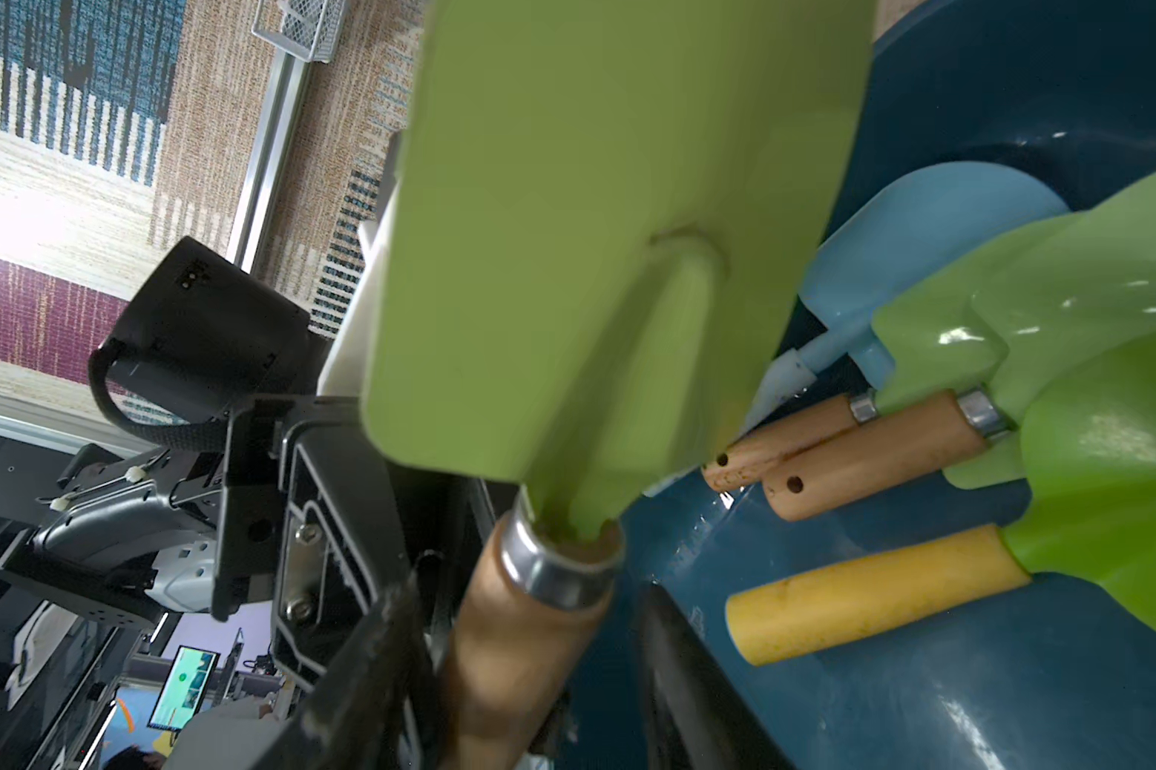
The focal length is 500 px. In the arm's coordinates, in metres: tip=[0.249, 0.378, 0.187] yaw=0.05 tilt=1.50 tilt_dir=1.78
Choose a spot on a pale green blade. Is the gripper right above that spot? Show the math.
Pale green blade: at (622, 4)
Spot straight below the gripper: (1098, 749)
Gap right in the picture ≈ 0.087 m (measured parallel to the ground, though from here the point appears left of the landing spot)
Gap up in the picture ≈ 0.011 m
Picture right, in the arm's axes = (cos(yaw), sin(yaw)) = (cos(0.05), sin(0.05)) = (0.999, 0.050)
Picture up, in the arm's axes = (-sin(yaw), cos(yaw)) = (-0.050, 0.999)
Move = gap right · picture right + gap up · picture up = 0.087 · (0.999, 0.050) + 0.011 · (-0.050, 0.999) = (0.086, 0.015) m
New position = tip + move = (0.249, 0.378) + (0.086, 0.015) = (0.335, 0.393) m
Distance to move = √(0.086² + 0.015²) = 0.087 m
Lined up (within 0.02 m)? 0.087 ≥ 0.02, so no
